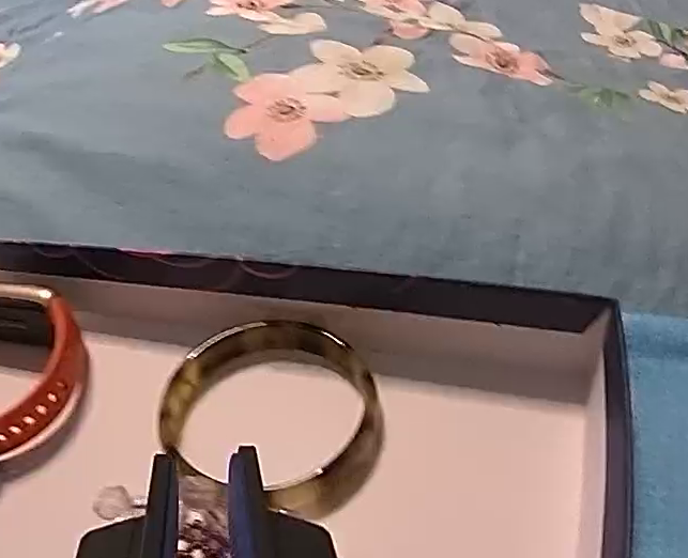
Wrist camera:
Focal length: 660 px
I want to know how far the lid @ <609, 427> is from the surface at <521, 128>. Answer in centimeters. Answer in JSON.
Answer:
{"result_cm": 29.2}
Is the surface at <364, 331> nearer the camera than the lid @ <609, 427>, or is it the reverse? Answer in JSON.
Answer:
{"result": "lid @ <609, 427>"}
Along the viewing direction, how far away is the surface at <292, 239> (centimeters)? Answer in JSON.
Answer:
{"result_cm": 36.6}
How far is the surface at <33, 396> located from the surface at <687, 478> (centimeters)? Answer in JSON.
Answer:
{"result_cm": 18.7}
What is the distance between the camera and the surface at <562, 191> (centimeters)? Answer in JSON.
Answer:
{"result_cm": 35.7}
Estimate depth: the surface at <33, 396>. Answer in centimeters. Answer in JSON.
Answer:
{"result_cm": 17.5}
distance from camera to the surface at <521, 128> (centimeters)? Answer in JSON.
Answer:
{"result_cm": 40.9}
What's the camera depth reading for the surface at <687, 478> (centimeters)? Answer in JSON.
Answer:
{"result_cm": 15.5}
